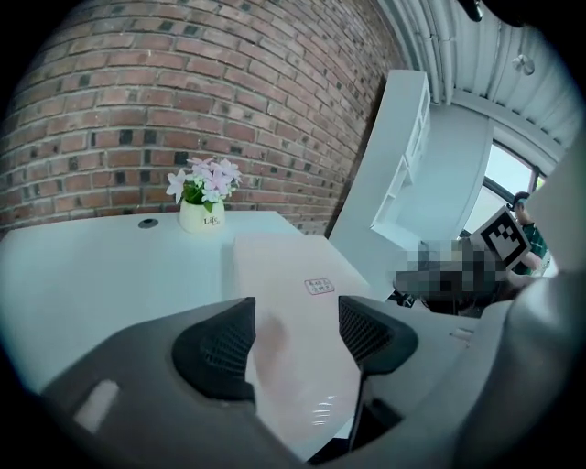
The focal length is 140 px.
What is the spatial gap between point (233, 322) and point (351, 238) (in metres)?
0.964

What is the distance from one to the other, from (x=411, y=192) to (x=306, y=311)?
1992 millimetres

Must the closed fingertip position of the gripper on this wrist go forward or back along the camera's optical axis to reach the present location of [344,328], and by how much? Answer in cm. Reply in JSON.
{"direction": "back", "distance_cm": 3.1}

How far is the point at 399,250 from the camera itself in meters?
0.692

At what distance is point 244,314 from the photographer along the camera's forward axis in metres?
0.075

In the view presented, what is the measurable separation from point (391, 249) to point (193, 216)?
944 mm

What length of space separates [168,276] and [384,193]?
0.981 m

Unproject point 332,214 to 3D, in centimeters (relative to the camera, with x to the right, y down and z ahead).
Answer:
(29.6, -13.6, 105.0)

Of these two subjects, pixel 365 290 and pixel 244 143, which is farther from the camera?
pixel 244 143

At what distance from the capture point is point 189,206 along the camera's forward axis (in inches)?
11.18

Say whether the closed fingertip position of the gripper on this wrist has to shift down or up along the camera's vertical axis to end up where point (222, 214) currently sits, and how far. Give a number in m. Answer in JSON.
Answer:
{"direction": "up", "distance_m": 0.102}

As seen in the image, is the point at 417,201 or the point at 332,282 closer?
the point at 332,282

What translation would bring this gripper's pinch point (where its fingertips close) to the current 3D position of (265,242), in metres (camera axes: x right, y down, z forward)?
(-0.068, -0.033, 0.163)

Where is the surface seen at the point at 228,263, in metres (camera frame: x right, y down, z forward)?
(-0.138, 0.065, 0.268)

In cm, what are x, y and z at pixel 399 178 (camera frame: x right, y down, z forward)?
(76.7, -39.6, 83.3)

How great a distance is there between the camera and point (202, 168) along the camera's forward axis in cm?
26.0

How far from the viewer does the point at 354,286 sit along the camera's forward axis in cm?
23.2

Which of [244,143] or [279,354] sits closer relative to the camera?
[279,354]

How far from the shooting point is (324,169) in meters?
0.728

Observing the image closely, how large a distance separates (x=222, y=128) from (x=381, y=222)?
115.1 cm

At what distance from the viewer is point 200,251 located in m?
0.268

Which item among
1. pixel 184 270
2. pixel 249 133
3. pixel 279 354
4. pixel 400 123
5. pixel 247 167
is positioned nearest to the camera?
pixel 279 354

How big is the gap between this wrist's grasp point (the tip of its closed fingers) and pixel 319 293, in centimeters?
10.0

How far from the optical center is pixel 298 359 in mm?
112

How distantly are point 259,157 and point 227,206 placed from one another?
0.743ft

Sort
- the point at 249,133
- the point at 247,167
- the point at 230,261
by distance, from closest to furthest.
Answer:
the point at 230,261 < the point at 249,133 < the point at 247,167

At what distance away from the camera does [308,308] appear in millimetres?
170
